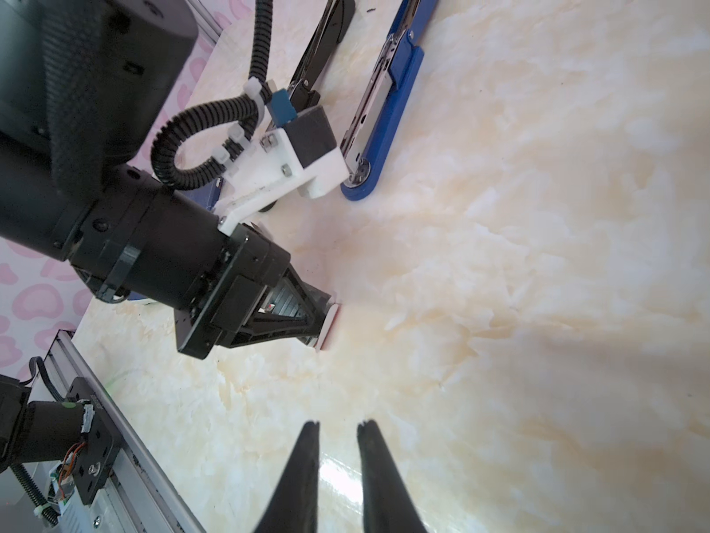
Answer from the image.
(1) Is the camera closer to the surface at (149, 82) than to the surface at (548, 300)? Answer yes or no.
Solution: yes
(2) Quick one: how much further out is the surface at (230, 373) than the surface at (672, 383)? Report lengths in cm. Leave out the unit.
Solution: 14.2
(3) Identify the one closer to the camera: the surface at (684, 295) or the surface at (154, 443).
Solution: surface at (684, 295)
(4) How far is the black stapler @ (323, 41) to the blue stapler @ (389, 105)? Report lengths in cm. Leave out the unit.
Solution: 15.6
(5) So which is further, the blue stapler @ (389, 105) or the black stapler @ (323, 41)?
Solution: black stapler
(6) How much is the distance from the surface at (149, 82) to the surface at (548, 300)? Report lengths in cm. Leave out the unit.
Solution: 20.5
